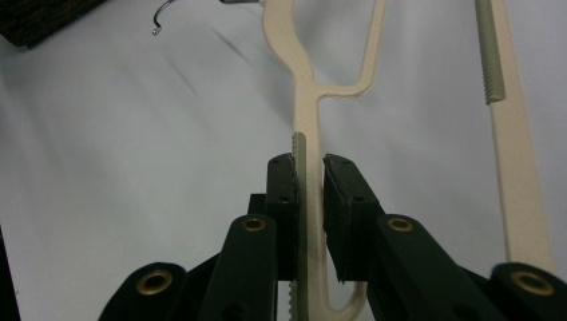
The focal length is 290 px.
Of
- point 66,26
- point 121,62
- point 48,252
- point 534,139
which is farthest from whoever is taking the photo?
point 66,26

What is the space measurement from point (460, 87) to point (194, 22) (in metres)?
0.215

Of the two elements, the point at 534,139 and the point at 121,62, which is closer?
the point at 534,139

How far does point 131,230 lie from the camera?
7.18 inches

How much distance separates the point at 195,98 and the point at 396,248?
0.623ft

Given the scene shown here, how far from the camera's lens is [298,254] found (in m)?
0.082

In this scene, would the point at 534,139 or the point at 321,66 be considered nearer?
the point at 534,139

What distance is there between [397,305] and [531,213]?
0.054 m

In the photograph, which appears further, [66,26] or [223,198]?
[66,26]

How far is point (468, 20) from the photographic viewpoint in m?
0.192

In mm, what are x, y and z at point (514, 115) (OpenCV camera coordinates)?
(75, -15, 94)

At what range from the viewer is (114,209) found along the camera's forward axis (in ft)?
0.629

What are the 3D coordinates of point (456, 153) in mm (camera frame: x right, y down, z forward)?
(96, -4, 160)

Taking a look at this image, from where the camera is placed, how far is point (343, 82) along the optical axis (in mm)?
192

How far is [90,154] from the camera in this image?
0.709ft

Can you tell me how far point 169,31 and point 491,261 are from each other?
0.282 meters

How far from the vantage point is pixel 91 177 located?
20.7cm

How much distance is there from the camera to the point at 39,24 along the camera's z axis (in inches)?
10.95

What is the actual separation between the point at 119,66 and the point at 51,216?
0.132 metres

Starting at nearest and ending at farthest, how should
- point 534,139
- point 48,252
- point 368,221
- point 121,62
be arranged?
point 368,221
point 534,139
point 48,252
point 121,62

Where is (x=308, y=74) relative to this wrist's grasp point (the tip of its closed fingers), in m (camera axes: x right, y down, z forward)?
(0.002, -0.045, 0.009)

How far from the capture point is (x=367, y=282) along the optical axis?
0.080 metres

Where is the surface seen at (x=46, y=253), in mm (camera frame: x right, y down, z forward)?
(-155, 61, 189)

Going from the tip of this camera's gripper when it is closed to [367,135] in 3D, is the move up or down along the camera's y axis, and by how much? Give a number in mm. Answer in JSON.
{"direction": "up", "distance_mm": 24}

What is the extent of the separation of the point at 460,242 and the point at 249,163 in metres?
0.123

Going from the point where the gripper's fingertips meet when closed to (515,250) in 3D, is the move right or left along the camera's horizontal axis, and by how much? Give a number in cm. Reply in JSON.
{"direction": "right", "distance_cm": 5.4}

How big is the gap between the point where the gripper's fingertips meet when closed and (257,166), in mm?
74
